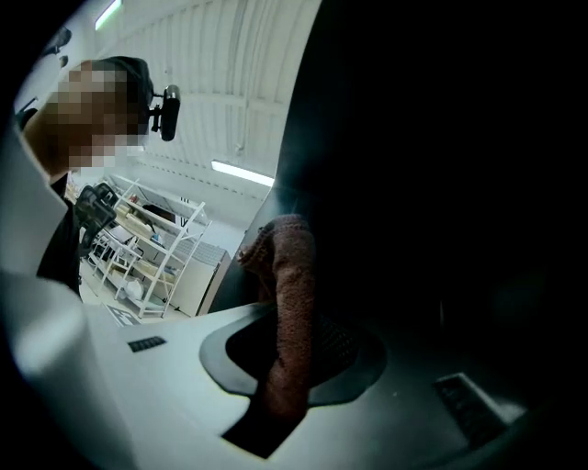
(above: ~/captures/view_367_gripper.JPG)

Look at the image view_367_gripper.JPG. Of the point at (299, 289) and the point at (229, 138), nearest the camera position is the point at (299, 289).
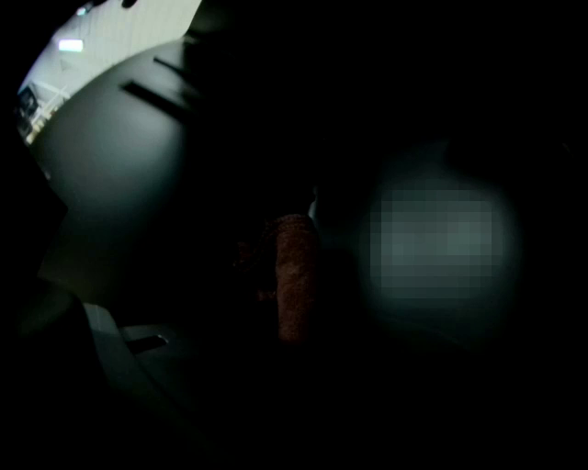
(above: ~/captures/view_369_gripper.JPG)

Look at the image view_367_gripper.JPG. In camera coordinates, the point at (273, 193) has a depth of 0.18 m.
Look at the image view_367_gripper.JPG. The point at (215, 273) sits 2.87 m from the camera.
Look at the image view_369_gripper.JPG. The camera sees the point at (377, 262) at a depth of 0.09 m.
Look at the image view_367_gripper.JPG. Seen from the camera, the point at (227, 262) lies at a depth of 3.41 m.
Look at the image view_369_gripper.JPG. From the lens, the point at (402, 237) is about 0.08 m away.
